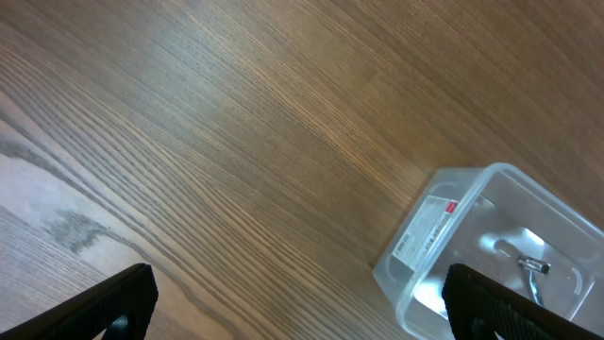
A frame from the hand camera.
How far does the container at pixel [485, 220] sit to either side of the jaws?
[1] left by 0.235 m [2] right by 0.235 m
2
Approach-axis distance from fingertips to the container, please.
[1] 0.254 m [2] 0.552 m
1
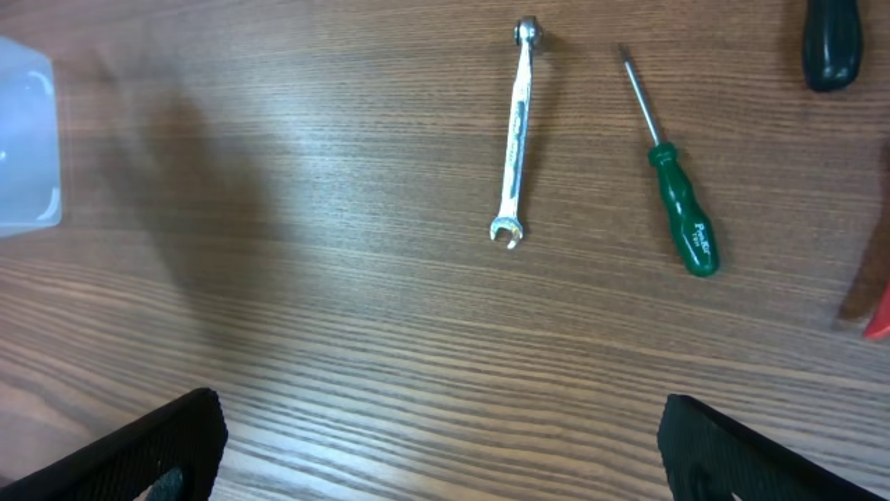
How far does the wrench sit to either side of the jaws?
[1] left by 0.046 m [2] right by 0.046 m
2
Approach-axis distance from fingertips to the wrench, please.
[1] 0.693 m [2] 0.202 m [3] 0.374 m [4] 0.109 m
2
